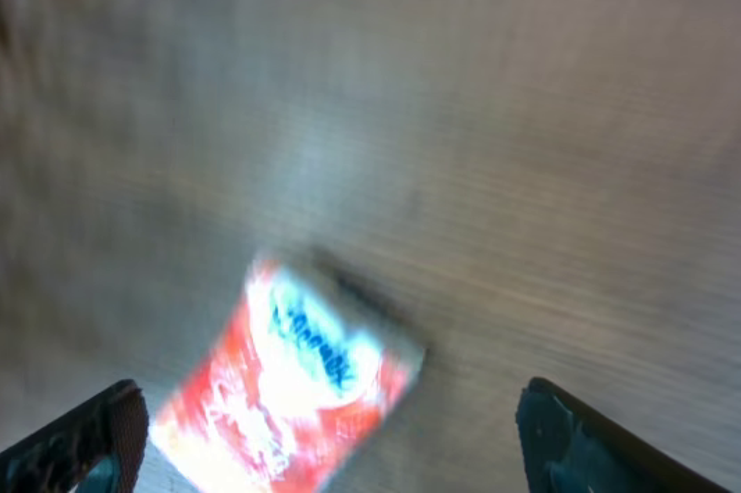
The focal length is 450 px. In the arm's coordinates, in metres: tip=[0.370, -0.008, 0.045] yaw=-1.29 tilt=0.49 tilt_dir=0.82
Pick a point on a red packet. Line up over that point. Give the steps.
Red packet: pixel (303, 377)
Spot straight below the gripper: (366, 353)
Error right in the picture ≈ -0.019 m
Error up in the picture ≈ -0.009 m
Picture right, in the arm's axes = (cos(yaw), sin(yaw)) = (cos(-1.29), sin(-1.29)) = (0.277, -0.961)
Picture up, in the arm's axes = (-sin(yaw), cos(yaw)) = (0.961, 0.277)
Move = error right · picture right + error up · picture up = -0.019 · (0.277, -0.961) + (-0.009) · (0.961, 0.277) = (-0.014, 0.016) m
Target = tip + move = (0.370, -0.008) + (-0.014, 0.016) = (0.356, 0.008) m
Distance to move = √((-0.014)² + 0.016²) = 0.021 m
Lined up to begin with (within 0.02 m)? 0.021 ≥ 0.02, so no
